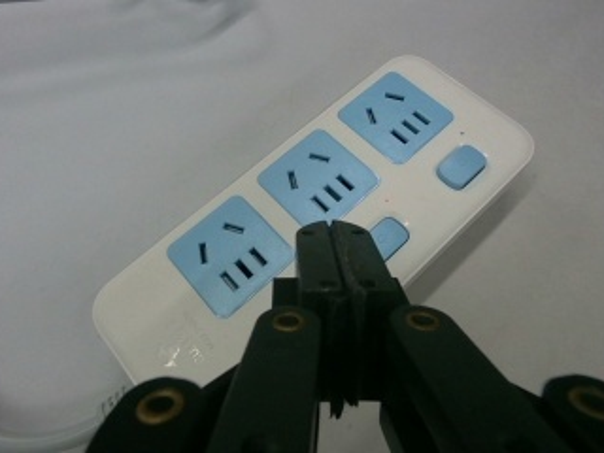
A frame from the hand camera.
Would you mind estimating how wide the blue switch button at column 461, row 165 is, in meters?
0.012m
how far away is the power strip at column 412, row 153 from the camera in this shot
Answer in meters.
0.156m
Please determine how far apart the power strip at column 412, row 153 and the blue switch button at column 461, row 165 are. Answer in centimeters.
1.8cm
